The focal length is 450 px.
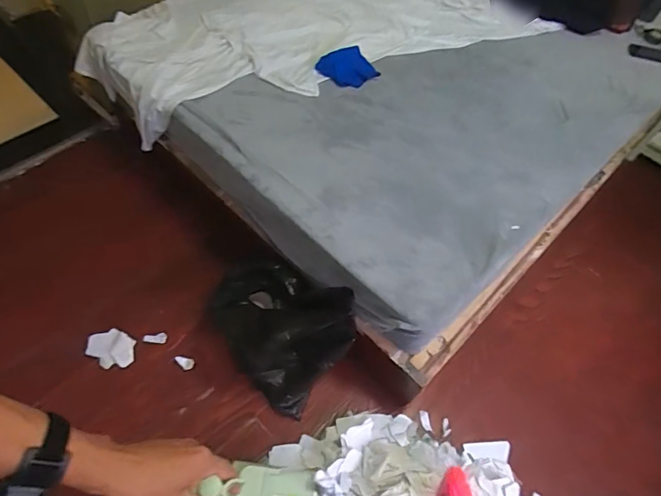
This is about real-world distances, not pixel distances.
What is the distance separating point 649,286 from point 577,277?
0.273 m

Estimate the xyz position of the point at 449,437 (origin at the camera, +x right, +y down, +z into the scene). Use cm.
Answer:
(34.8, 55.5, 132.0)

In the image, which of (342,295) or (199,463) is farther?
(342,295)

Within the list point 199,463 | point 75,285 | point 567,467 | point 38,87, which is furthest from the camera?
point 38,87

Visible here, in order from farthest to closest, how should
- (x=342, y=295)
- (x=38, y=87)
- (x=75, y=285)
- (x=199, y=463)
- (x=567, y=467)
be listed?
(x=38, y=87) → (x=75, y=285) → (x=567, y=467) → (x=342, y=295) → (x=199, y=463)

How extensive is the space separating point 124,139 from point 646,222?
2406 millimetres

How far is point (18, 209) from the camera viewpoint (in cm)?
170.5

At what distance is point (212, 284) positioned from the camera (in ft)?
4.809

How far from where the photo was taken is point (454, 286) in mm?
1107

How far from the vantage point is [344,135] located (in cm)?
138.4

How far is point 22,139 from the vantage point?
72.66 inches

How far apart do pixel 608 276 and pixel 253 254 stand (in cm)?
134.0

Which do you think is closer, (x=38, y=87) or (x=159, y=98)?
(x=159, y=98)

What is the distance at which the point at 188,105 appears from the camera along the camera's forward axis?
4.478ft

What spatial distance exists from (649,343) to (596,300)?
0.210 metres

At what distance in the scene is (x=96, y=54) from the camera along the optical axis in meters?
1.452

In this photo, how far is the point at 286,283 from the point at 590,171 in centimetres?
105.5

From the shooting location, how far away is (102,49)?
4.688ft

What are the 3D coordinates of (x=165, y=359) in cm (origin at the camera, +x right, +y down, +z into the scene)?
(-50.3, 33.9, 136.9)

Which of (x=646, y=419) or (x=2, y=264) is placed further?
(x=2, y=264)

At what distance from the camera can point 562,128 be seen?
1.527m

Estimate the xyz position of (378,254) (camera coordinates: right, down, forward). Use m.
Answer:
(0.122, 0.018, 1.140)

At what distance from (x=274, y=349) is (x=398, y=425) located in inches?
16.88
